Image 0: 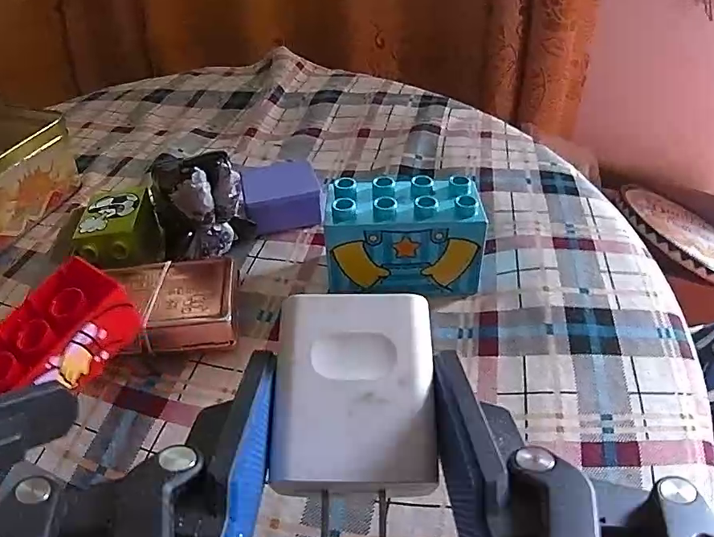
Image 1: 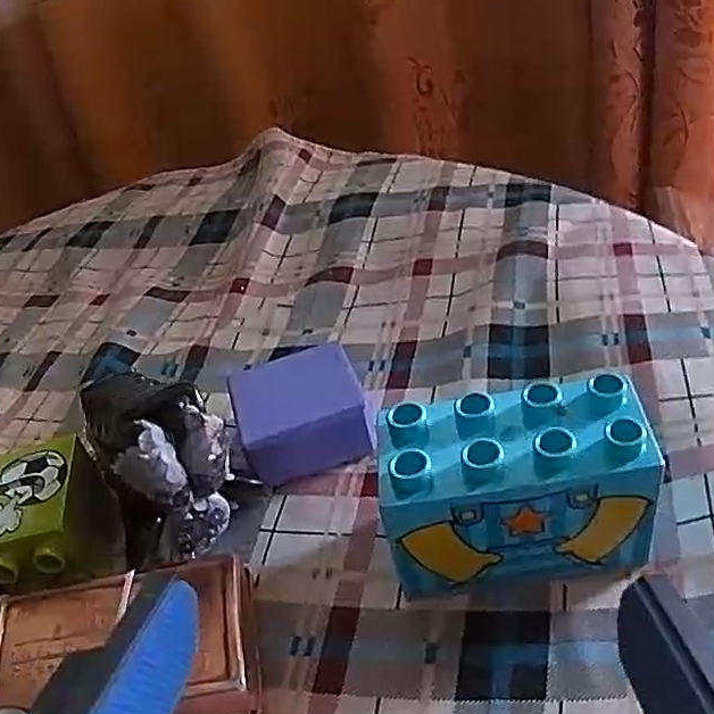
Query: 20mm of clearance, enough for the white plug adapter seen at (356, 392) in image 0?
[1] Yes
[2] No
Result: [2]
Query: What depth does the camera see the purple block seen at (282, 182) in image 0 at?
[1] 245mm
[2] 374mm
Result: [1]
